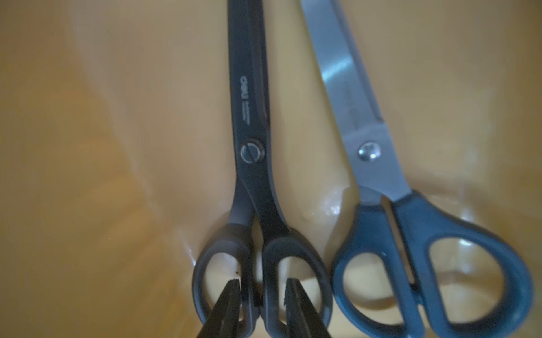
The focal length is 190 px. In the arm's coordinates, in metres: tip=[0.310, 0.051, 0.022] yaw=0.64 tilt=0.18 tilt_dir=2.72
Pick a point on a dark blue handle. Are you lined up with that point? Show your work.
Dark blue handle: at (426, 224)
Where the gripper would land: (266, 282)
Gap right in the image ≈ 0.065 m
Gap up in the image ≈ 0.036 m
Image right, in the arm's axes = (cos(yaw), sin(yaw)) = (cos(0.64), sin(0.64)) = (0.802, 0.597)
Image up, in the arm's axes = (-sin(yaw), cos(yaw)) = (-0.597, 0.802)
Move = gap right × image right + gap up × image up = 0.065 × (0.802, 0.597) + 0.036 × (-0.597, 0.802) = (0.031, 0.068) m
Goal = tip + move = (0.310, 0.051) + (0.031, 0.068) = (0.341, 0.119) m
Length of the move = √(0.031² + 0.068²) = 0.075 m
Lined up (within 0.02 m)? 0.075 ≥ 0.02, so no
